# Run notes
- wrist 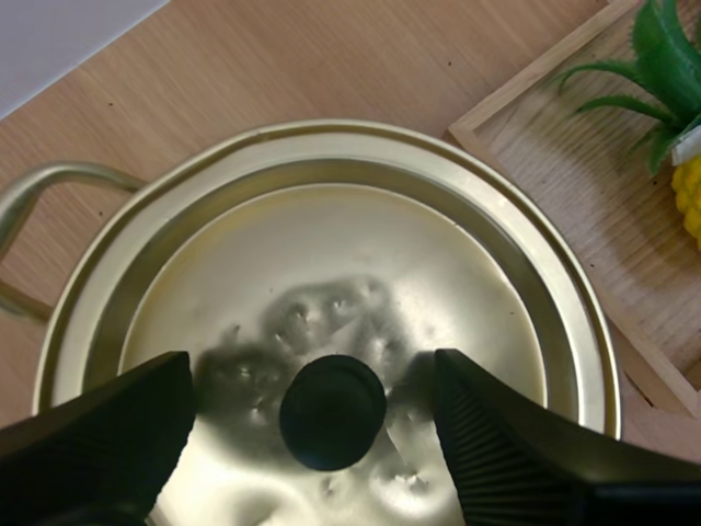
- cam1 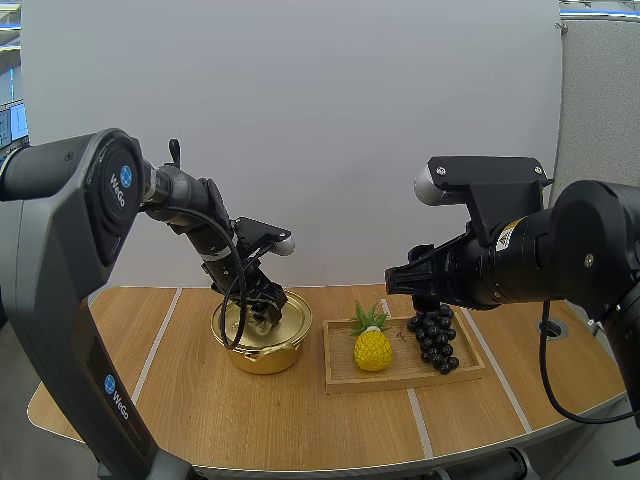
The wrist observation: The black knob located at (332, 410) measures 2.5 cm across.
